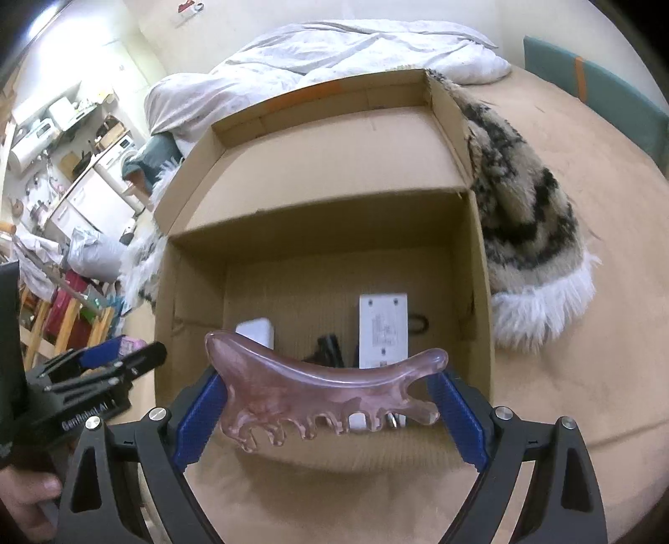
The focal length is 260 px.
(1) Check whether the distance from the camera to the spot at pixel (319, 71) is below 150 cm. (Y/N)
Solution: Y
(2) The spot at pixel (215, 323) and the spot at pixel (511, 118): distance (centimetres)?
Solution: 78.5
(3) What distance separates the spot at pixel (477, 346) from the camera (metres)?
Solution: 0.154
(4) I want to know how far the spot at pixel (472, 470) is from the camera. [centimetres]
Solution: 16.8
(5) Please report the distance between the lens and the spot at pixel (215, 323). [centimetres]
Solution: 29.5
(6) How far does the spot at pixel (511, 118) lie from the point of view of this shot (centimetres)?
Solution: 42.7
